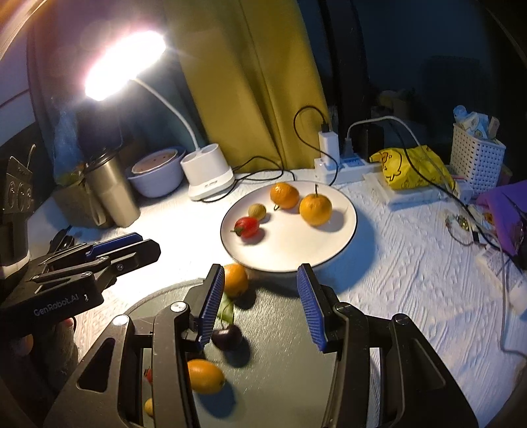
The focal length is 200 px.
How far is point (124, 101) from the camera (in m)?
0.387
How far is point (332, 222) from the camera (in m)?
0.262
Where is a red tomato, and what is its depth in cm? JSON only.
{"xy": [246, 226], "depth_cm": 25.9}
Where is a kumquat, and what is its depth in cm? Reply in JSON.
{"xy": [205, 376], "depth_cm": 11.8}
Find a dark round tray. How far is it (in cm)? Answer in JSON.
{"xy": [283, 346], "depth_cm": 15.5}
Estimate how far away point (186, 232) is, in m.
0.320
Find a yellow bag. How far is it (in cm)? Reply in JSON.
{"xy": [404, 176], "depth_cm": 23.9}
